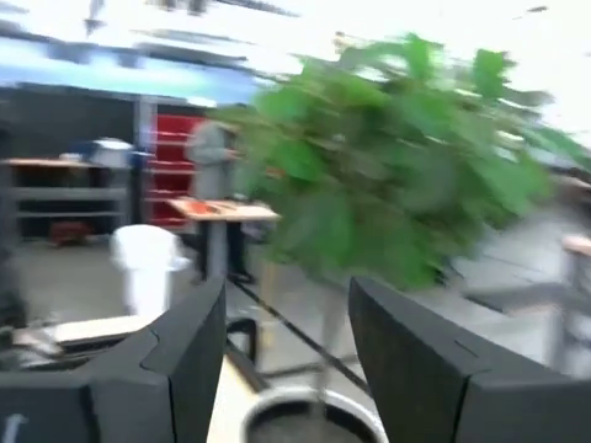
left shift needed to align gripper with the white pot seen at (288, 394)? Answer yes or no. no
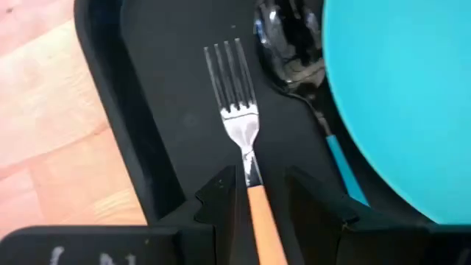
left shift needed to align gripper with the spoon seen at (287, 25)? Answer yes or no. no
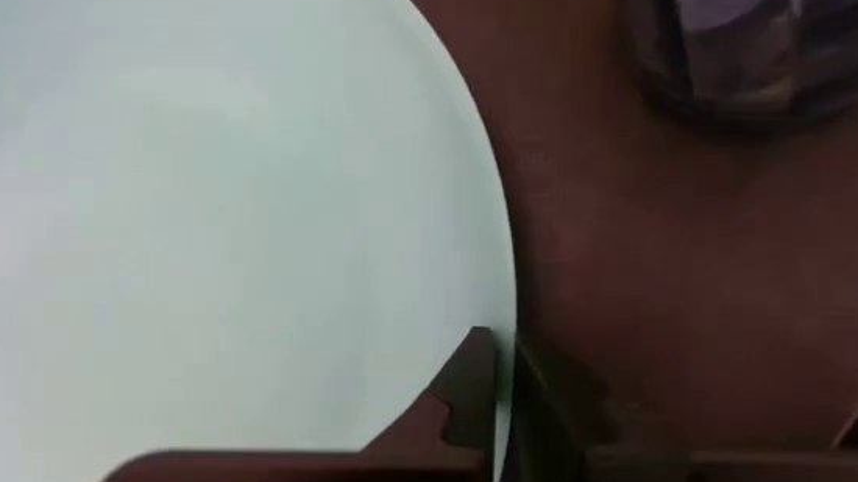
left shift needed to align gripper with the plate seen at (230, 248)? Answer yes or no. yes
